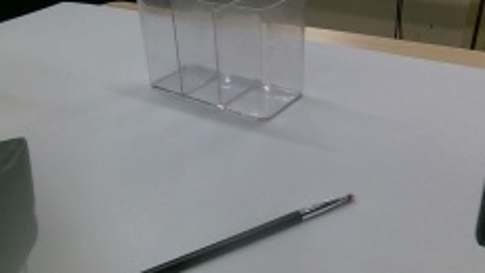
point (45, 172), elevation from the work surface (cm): 0.0
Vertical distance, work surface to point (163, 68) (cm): 2.4
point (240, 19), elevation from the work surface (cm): 7.7
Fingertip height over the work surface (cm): 10.4
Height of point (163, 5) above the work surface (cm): 7.8
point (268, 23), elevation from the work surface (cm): 7.5
